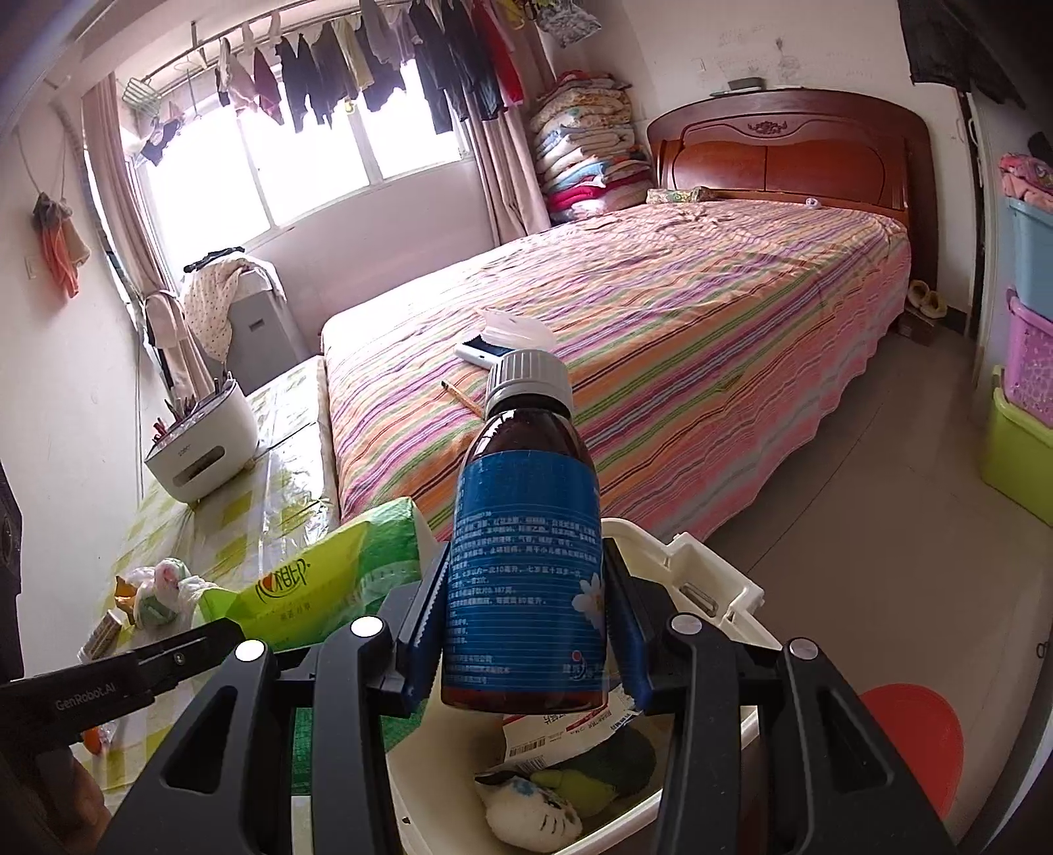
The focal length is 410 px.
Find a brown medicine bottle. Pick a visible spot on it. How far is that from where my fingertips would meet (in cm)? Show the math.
Where the fingertips would meet: at (529, 559), depth ≈ 12.9 cm
Brown medicine bottle: at (524, 648), depth ≈ 7.9 cm
Forward = object depth − fingertip depth = 7.9 − 12.9 = -5.0 cm
Right of the fingertips ≈ -0.1 cm
Down from the fingertips ≈ 0.6 cm
Distance = √(forward² + right² + down²) = √((-5.0)² + (-0.1)² + 0.6²) = 5.0 cm
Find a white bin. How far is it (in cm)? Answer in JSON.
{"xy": [433, 767], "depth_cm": 20.0}
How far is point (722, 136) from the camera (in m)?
1.472
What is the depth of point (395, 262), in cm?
248.6
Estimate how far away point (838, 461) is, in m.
0.753
